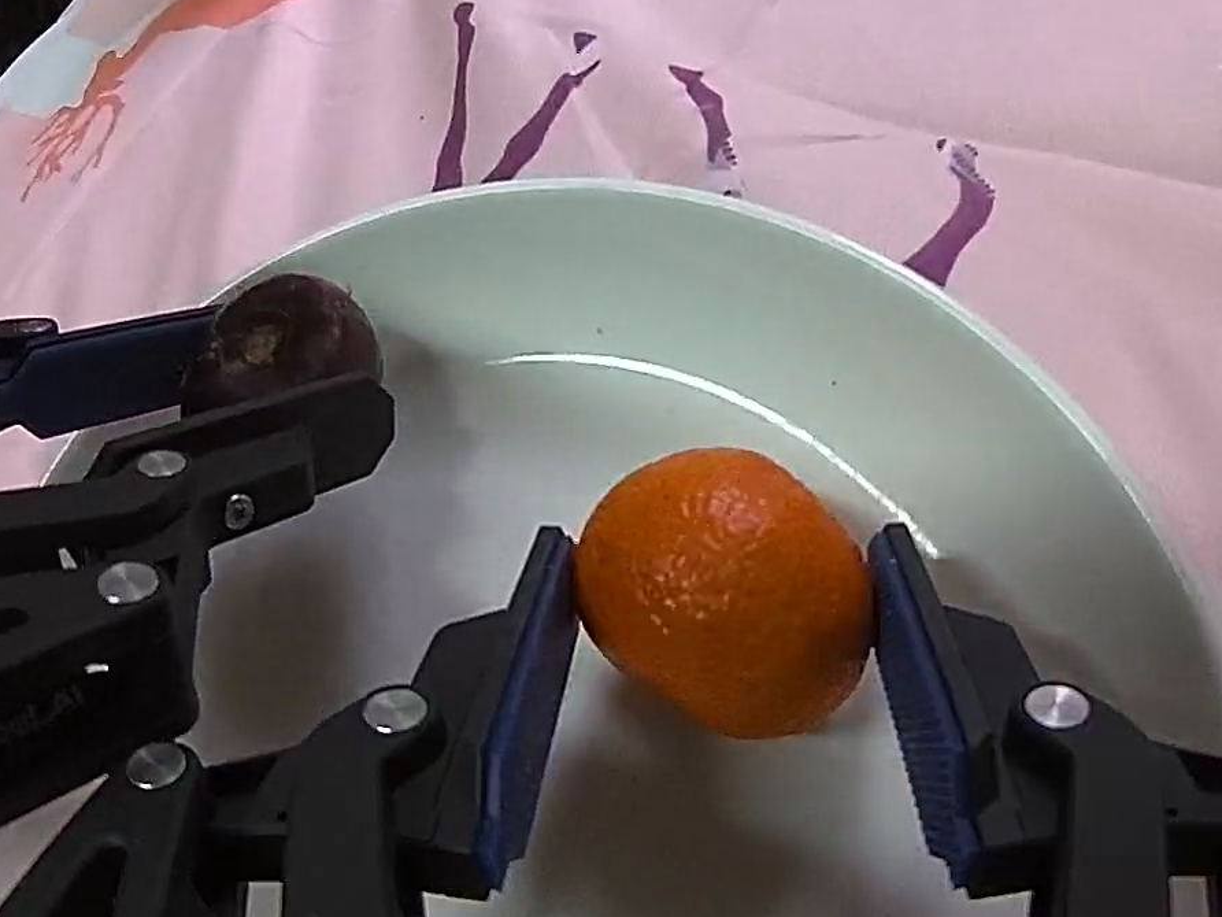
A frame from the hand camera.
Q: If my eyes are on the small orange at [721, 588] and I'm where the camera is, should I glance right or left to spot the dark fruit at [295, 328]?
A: left
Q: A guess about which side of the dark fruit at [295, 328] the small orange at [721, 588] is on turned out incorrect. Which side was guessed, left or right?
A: left
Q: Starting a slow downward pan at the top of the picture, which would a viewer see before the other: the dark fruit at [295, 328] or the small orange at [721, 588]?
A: the dark fruit
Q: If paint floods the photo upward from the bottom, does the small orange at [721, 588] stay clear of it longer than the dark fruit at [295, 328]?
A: no
